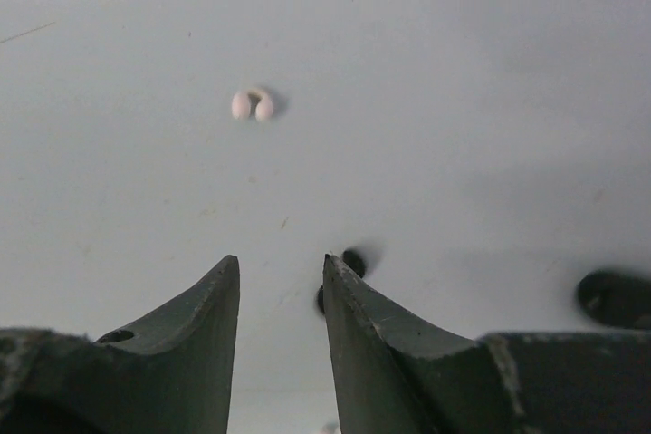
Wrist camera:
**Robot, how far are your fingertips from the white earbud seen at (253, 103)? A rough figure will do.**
16 centimeters from the fingertips.

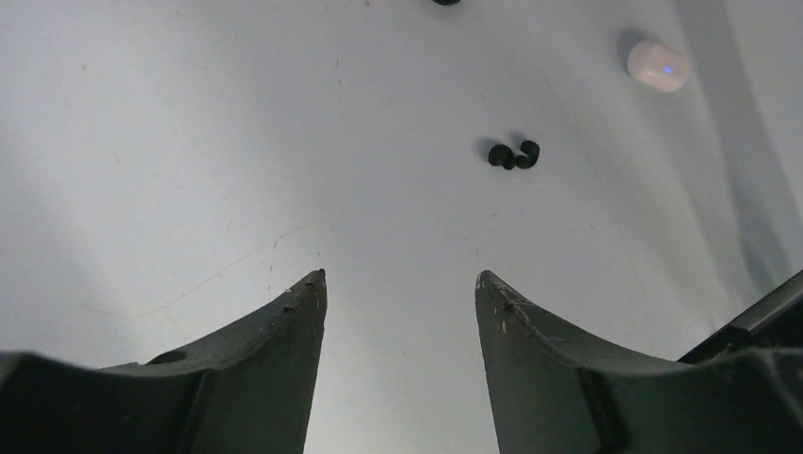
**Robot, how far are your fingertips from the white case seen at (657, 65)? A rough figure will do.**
39 centimeters from the fingertips.

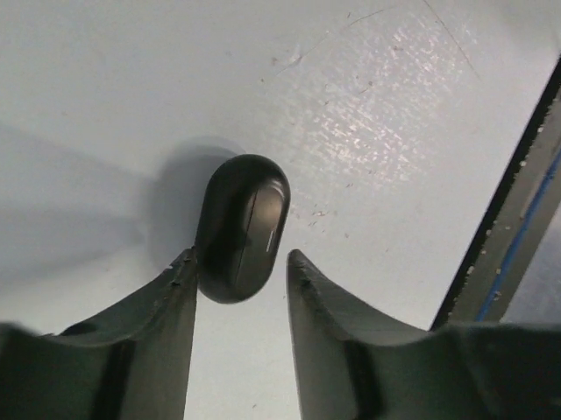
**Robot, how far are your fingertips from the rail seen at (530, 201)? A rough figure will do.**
35 centimeters from the fingertips.

